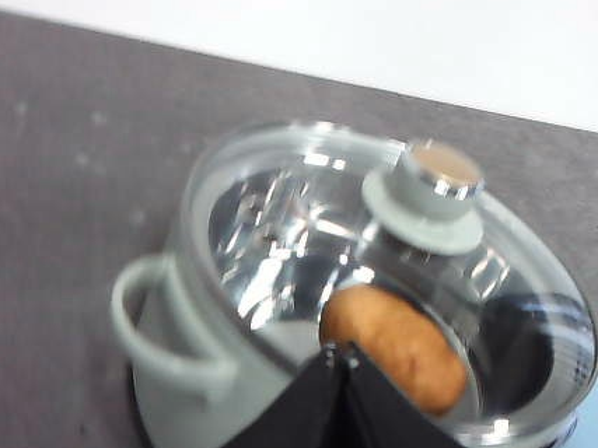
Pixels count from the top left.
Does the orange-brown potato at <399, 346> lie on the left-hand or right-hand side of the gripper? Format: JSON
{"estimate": "right"}
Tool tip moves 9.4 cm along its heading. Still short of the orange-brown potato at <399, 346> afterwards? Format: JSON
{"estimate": true}
